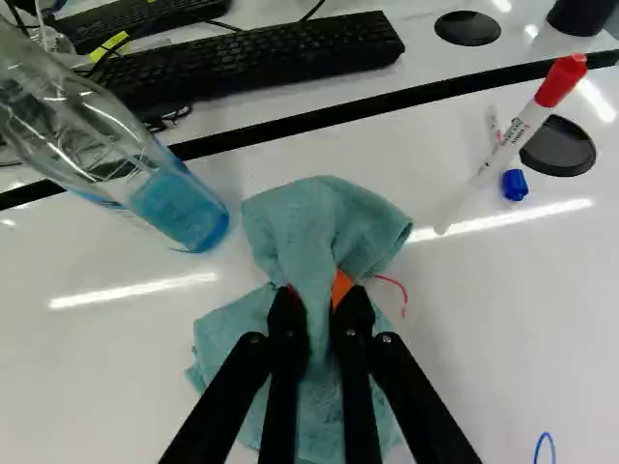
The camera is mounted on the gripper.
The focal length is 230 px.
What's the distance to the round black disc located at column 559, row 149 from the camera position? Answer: approximately 0.235 metres
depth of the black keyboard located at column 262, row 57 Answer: approximately 0.298 metres
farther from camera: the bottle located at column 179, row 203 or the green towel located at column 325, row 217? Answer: the bottle
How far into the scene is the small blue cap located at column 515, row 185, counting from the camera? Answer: approximately 0.212 metres
